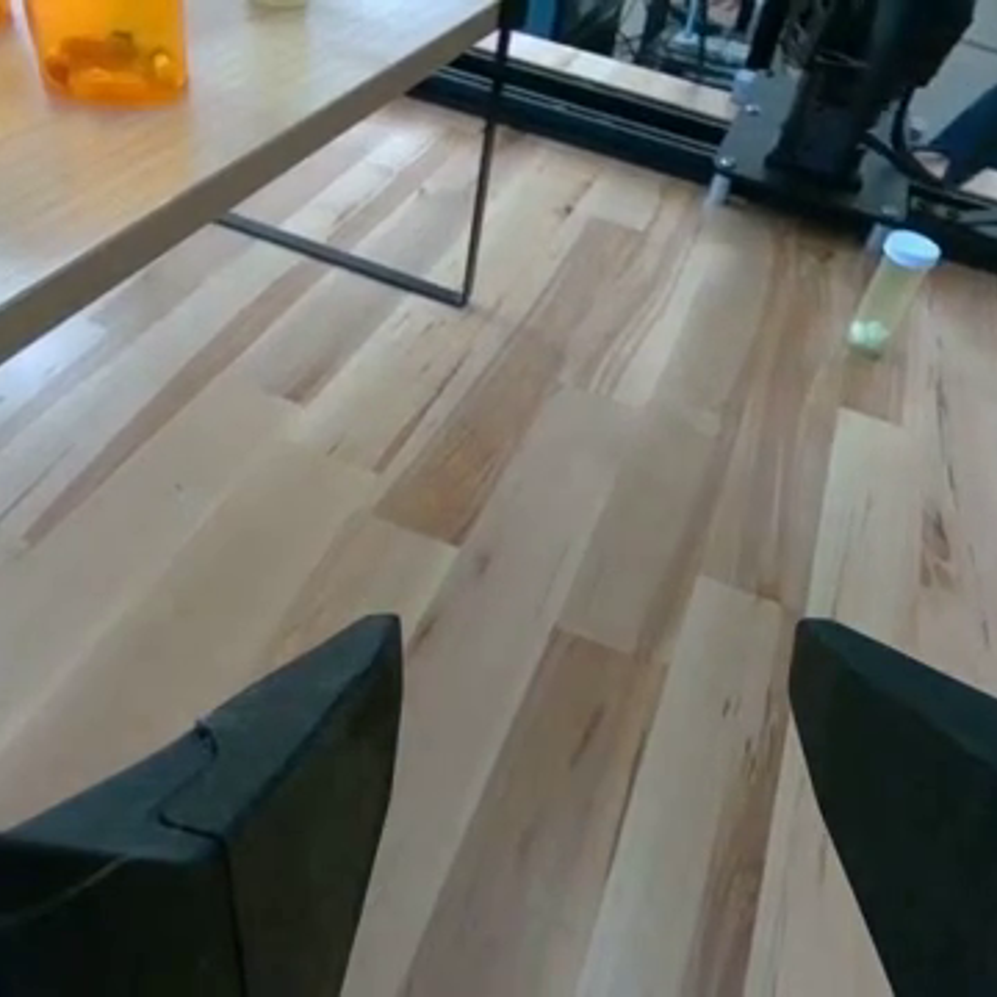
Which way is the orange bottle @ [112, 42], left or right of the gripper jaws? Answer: left
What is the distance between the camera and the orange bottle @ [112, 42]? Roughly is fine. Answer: 9 in
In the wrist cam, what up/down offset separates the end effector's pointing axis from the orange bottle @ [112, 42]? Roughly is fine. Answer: up 4 in
